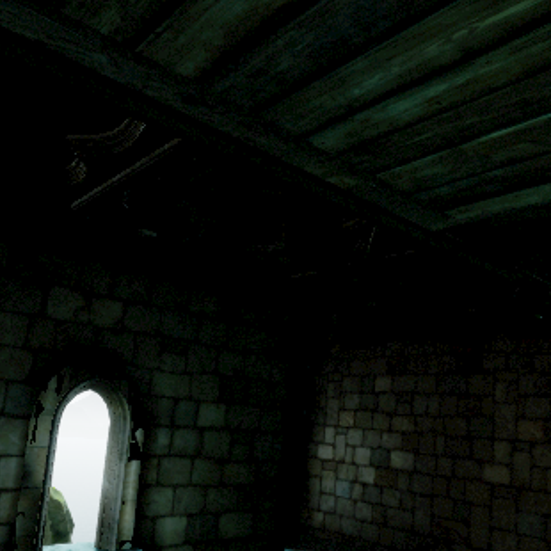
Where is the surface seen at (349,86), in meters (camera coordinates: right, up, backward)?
(0.41, 1.01, -3.24)

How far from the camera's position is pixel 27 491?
578 cm

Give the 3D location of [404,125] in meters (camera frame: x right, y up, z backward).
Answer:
(0.80, 0.89, -3.56)

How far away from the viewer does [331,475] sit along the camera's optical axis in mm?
11331

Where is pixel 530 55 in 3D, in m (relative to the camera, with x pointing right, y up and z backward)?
(1.24, 1.04, -2.84)

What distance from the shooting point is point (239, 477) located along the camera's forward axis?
742 cm

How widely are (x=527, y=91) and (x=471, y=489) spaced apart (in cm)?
759

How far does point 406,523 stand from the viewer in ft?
31.8

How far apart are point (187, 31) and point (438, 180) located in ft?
6.98

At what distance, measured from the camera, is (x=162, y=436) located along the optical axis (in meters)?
6.82

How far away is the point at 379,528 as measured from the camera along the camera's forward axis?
33.1 feet

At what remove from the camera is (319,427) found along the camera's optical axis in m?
11.9

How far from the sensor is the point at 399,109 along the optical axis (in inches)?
134

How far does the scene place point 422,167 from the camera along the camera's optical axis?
407cm
